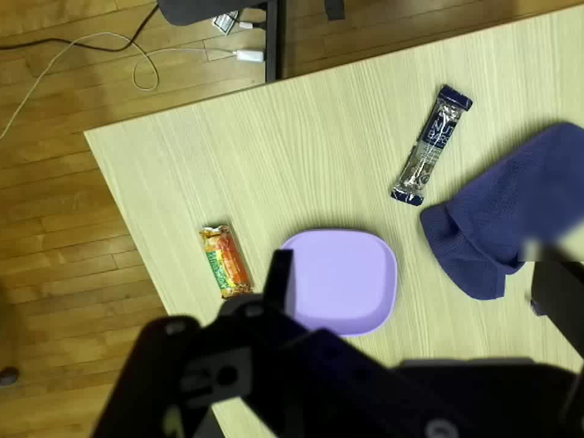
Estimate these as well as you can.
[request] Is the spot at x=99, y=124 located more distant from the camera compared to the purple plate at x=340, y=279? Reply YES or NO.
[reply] YES
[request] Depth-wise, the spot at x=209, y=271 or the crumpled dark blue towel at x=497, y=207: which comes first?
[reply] the crumpled dark blue towel at x=497, y=207
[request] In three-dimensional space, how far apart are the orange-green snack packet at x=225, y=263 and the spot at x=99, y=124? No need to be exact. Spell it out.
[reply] ninety-one centimetres
